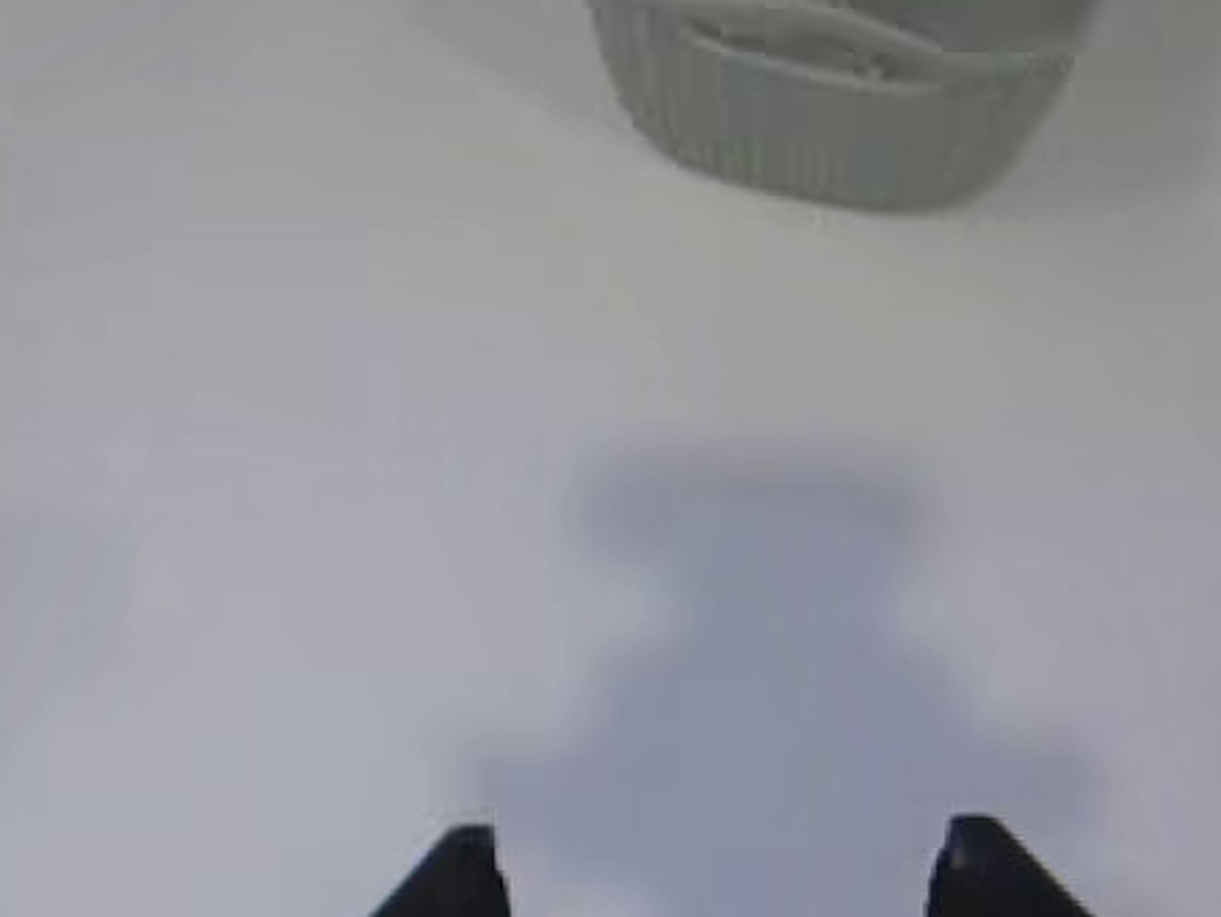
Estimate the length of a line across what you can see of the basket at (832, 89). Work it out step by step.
Real size: about 13.4 cm
Edge pixels: (614, 89), (1062, 89)
Size in the image = 1062 - 614 = 448 px
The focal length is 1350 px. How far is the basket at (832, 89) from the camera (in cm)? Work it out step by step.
Depth = focal length * real size / size in the image = 1350 * 13.4 / 448 = 40.4 cm
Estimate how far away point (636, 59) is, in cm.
39.0
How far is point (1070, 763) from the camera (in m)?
0.38
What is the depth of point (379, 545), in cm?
40.0
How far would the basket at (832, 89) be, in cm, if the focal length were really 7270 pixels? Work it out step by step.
Depth = focal length * real size / size in the image = 7270 * 13.4 / 448 = 217.5 cm
